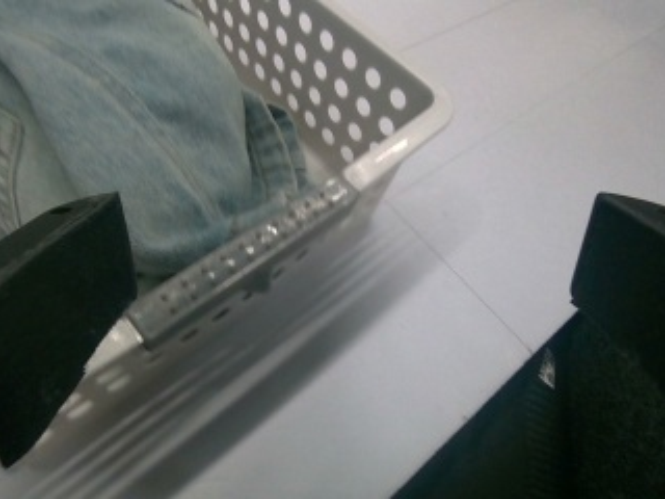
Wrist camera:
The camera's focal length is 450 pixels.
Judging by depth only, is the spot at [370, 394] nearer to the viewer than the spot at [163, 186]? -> Nope.
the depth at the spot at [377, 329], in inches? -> 8.4 in.
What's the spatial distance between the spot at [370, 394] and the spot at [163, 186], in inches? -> 4.8 in.
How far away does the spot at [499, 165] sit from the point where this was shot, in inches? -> 11.0 in.
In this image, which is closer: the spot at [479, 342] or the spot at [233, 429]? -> The spot at [233, 429].
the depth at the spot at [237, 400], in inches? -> 7.4 in.
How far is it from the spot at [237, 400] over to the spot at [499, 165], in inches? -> 8.0 in.
